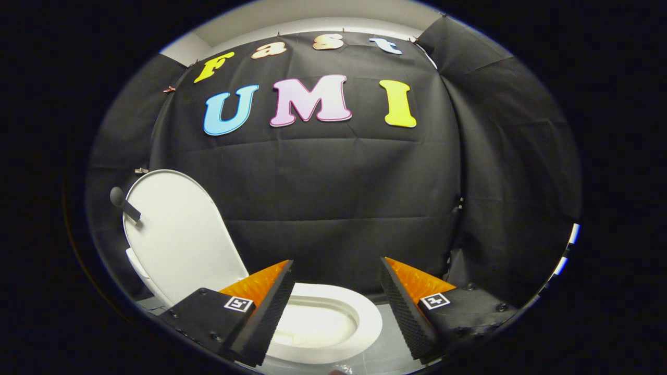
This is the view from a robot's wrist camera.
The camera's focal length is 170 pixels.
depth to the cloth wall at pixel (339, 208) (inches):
28
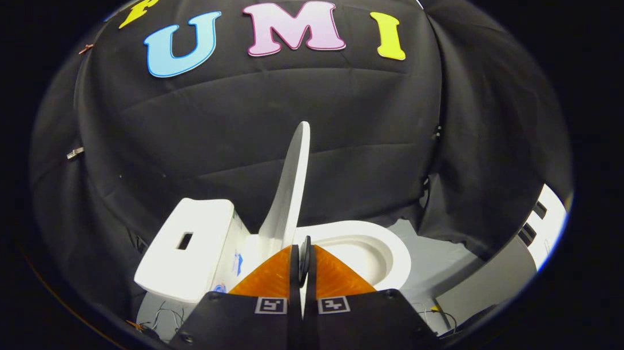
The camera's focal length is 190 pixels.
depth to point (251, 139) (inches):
26
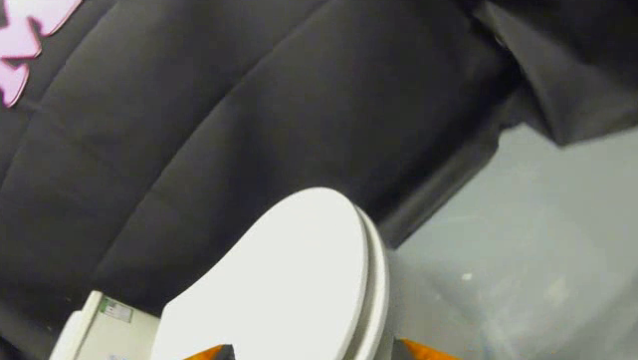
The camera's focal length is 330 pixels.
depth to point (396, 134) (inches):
29
